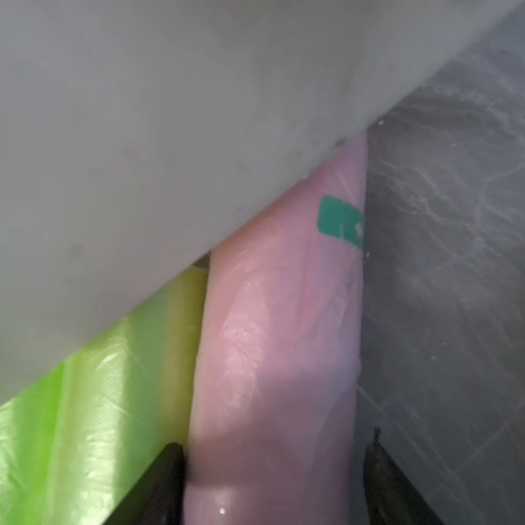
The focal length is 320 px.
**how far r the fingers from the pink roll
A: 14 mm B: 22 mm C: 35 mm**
C

